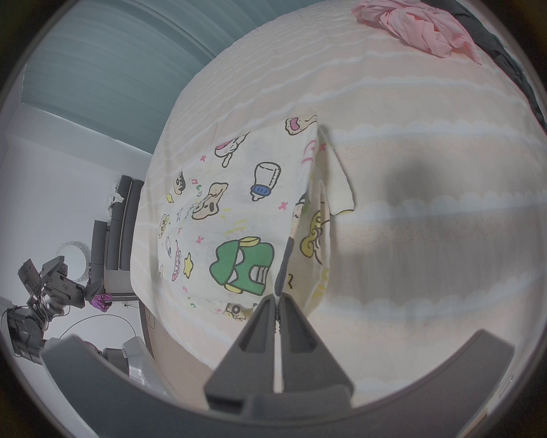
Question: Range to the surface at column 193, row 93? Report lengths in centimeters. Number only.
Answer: 54.7

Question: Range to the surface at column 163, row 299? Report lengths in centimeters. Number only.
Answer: 26.6

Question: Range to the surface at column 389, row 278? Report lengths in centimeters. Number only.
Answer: 8.9

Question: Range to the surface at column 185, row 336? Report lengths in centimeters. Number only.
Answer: 20.9

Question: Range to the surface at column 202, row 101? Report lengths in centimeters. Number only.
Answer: 39.5

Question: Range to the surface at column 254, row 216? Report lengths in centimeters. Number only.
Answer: 11.5

